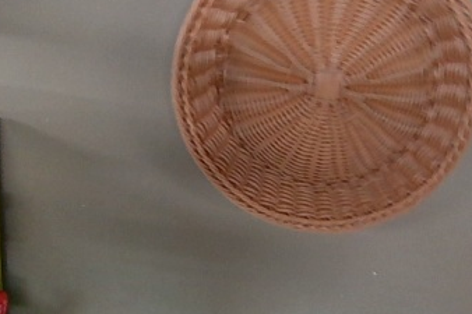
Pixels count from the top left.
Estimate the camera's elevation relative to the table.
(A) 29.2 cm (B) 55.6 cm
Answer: B
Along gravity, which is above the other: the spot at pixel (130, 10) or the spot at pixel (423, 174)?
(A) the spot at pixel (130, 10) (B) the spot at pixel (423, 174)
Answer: B
